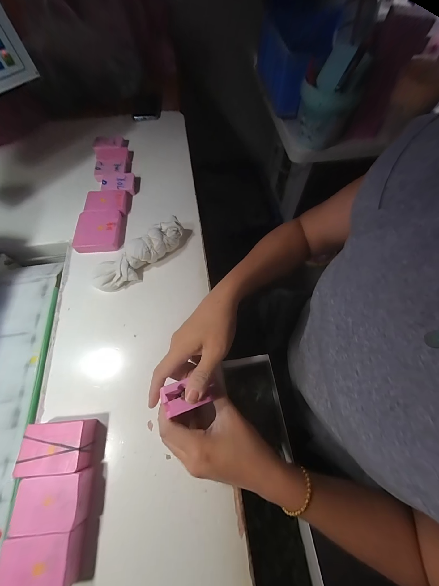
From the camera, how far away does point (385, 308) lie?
0.236 m

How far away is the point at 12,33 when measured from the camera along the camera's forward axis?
33.8cm

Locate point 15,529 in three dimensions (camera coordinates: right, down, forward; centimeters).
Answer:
(-21.2, 24.6, 23.5)

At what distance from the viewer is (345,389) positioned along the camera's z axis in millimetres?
257

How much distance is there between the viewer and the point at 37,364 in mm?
335

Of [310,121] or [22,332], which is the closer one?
[22,332]

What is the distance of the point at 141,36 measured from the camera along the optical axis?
698 millimetres

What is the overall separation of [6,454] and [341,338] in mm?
438

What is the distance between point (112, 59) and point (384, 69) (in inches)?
26.60

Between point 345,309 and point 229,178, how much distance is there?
1216 millimetres

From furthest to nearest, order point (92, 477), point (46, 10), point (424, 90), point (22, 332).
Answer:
point (46, 10)
point (424, 90)
point (22, 332)
point (92, 477)

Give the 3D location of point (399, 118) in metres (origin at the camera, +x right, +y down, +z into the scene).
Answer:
(0.417, -0.404, 0.523)

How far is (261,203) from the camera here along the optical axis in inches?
51.09

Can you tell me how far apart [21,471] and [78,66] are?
3.164ft

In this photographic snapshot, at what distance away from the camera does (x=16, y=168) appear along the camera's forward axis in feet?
1.803

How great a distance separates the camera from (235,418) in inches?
10.06

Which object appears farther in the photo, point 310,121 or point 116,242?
point 310,121

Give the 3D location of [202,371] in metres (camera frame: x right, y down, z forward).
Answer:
(-0.018, 0.085, 0.243)

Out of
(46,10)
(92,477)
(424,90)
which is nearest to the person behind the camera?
(92,477)

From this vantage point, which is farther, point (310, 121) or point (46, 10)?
point (46, 10)

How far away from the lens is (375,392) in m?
0.229

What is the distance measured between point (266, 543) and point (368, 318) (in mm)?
360

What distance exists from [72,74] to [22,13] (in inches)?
5.10
